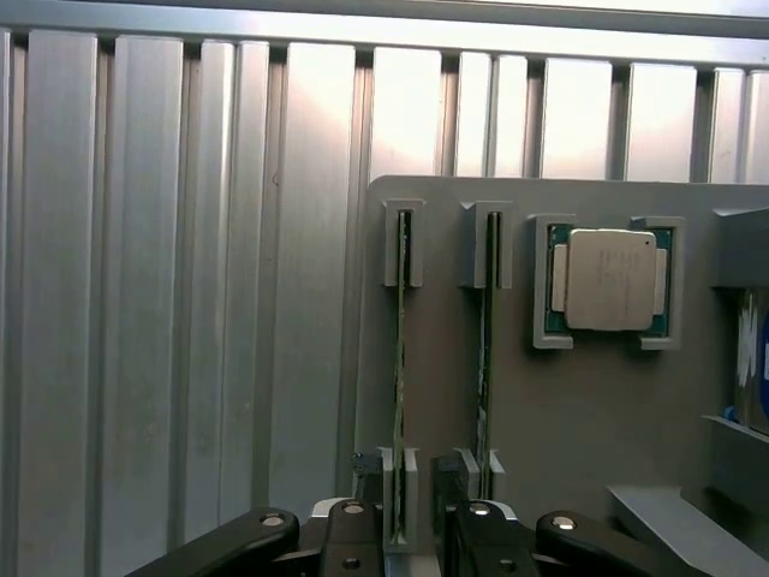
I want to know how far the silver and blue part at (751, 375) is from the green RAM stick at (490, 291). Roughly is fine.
Roughly 5 in.

